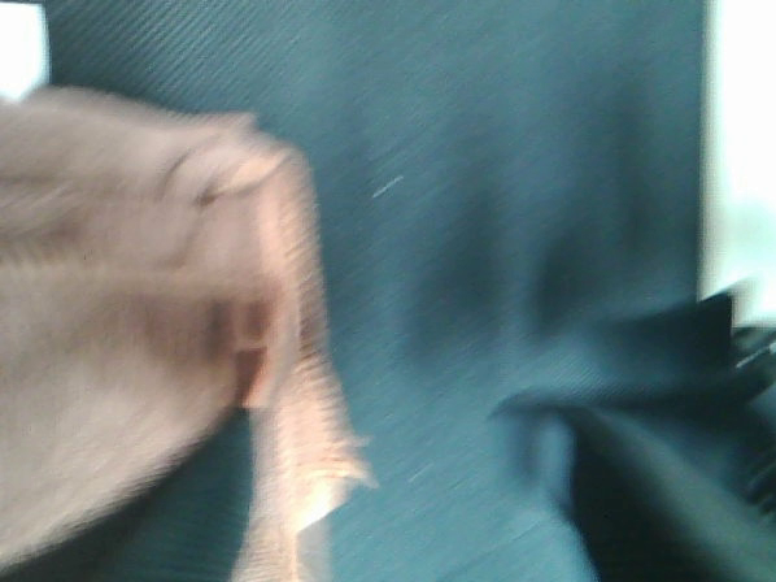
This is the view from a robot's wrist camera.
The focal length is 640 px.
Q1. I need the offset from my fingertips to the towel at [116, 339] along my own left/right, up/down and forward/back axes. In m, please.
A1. 0.074 left, 0.001 up, 0.047 forward

